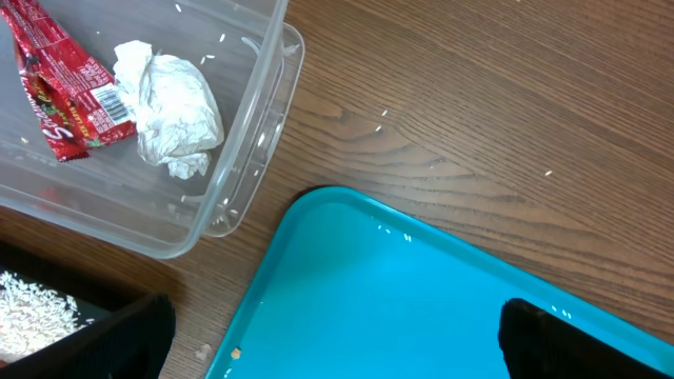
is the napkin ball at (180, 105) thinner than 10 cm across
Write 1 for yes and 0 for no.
1
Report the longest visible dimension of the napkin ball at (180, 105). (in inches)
Around 4.0 in.
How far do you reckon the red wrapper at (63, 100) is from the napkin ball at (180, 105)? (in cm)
Around 7.4 cm.
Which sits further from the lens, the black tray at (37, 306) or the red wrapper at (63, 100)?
The black tray.
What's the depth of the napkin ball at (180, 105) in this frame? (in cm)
Around 25.4 cm.
